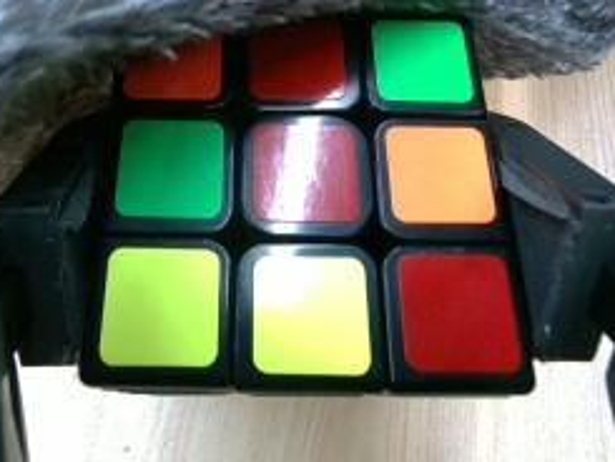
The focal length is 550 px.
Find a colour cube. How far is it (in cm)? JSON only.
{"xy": [302, 249], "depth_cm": 7.7}
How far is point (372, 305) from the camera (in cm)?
7.4
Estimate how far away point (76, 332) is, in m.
0.079
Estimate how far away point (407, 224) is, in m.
0.078
